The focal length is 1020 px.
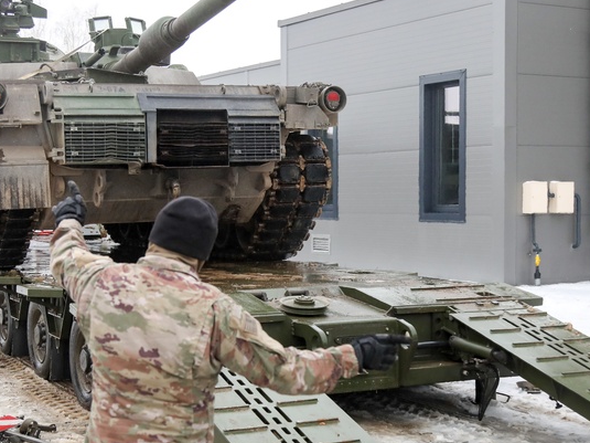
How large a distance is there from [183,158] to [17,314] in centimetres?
215

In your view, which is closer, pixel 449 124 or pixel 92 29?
pixel 92 29

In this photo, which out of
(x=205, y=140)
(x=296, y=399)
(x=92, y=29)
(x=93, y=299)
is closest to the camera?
(x=93, y=299)

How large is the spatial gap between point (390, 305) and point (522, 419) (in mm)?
1320

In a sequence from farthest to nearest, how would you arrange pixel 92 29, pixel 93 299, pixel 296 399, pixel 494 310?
pixel 92 29 → pixel 494 310 → pixel 296 399 → pixel 93 299

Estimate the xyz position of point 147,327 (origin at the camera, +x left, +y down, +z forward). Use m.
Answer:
(0.45, 0.32, 3.10)

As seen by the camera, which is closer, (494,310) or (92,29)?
(494,310)

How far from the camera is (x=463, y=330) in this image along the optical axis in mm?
6923

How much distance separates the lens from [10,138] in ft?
28.3

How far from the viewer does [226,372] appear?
233 inches

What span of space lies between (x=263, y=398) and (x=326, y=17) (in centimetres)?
1323

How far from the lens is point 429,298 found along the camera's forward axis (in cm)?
720

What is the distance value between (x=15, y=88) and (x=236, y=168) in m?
2.19

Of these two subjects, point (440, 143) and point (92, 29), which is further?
point (440, 143)

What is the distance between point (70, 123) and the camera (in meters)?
8.40

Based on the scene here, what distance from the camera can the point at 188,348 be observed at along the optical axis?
10.2ft

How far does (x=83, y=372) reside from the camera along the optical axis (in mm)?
7381

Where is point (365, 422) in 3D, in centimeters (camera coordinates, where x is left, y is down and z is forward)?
(-49, 140, 709)

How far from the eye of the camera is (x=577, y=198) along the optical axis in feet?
50.0

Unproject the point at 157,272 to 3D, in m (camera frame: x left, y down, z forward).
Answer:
(0.44, 0.16, 3.20)

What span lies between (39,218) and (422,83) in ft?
27.1

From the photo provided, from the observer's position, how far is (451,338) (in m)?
6.91

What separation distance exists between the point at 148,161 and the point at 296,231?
2.38 meters
